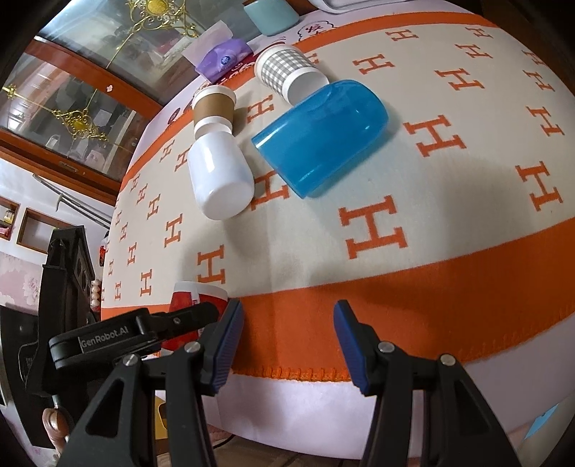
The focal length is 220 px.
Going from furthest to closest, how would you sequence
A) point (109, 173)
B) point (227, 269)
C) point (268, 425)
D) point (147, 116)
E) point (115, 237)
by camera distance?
1. point (109, 173)
2. point (147, 116)
3. point (115, 237)
4. point (227, 269)
5. point (268, 425)

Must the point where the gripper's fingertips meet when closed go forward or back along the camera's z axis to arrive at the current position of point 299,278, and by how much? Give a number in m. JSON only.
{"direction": "forward", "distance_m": 0.048}

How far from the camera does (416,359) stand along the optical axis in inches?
2.81

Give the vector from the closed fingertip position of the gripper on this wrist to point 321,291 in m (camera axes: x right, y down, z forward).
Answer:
(0.024, -0.003, 0.037)

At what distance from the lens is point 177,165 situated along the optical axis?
351 mm

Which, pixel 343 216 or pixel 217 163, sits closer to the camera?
pixel 343 216

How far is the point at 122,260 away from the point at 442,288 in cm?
56.0

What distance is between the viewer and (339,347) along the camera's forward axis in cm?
14.7

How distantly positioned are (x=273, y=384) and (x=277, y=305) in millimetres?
73

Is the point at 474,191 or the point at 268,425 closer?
the point at 474,191

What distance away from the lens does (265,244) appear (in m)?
0.203

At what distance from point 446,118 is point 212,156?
234mm

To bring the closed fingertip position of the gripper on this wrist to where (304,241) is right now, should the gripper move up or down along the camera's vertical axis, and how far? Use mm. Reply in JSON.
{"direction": "up", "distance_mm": 41}

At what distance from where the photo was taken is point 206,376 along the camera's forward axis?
0.068m

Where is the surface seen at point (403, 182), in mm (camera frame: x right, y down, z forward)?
(92, -51, 152)

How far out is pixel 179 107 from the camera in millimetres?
488

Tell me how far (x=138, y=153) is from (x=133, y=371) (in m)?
0.771

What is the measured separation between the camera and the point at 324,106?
0.454ft

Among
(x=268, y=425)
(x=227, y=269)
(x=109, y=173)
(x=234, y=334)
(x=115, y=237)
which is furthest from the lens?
(x=109, y=173)

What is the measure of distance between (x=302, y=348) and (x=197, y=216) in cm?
21.0

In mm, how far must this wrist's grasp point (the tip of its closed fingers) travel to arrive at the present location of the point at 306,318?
43

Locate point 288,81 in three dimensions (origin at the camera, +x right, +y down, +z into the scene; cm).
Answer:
(0.0, -17.1, 18.1)

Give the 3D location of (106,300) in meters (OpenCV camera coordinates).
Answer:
(-0.484, 0.143, 0.426)

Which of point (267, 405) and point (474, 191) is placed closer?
point (474, 191)

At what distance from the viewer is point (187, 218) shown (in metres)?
0.283

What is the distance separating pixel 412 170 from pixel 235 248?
0.182 metres

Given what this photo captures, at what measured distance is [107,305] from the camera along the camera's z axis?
1.356 feet
